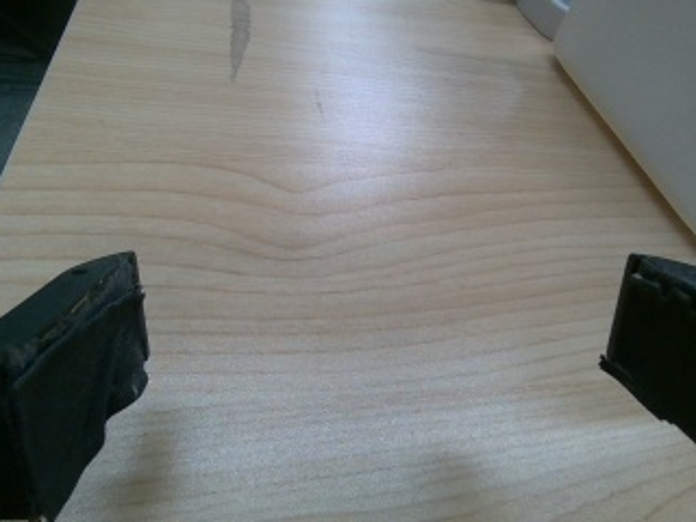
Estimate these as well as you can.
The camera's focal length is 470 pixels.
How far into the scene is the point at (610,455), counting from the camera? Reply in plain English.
Roughly 12.1 centimetres from the viewpoint.
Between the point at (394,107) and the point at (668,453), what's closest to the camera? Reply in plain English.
That's the point at (668,453).
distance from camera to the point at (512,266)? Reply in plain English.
Depth: 15.6 centimetres.
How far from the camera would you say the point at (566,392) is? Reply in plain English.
It's 13.0 centimetres away.
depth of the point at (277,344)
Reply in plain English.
Looks like 12.2 centimetres.
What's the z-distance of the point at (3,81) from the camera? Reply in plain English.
The depth is 117.0 centimetres.
